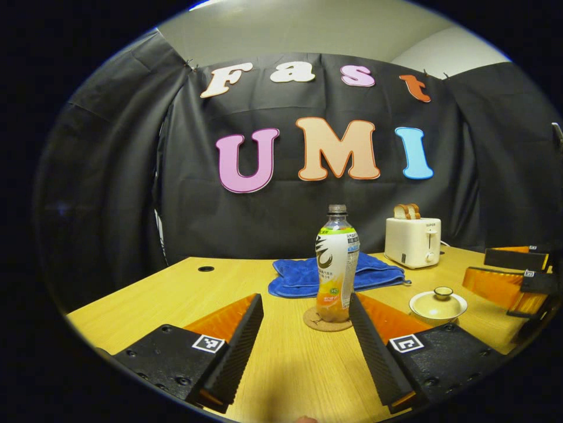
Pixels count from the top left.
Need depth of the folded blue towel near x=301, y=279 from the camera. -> Roughly 0.336 metres from the viewpoint.
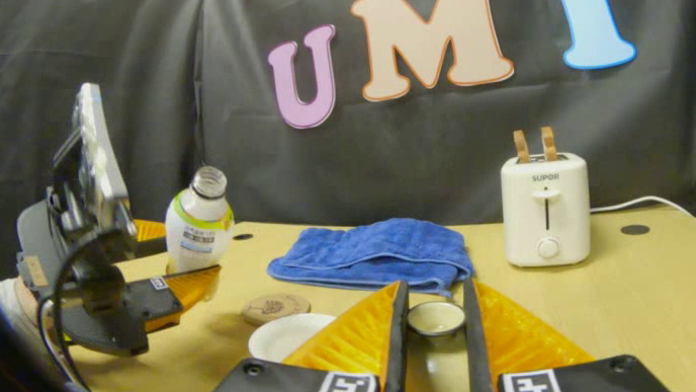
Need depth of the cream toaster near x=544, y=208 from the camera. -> Roughly 0.375 metres from the viewpoint.
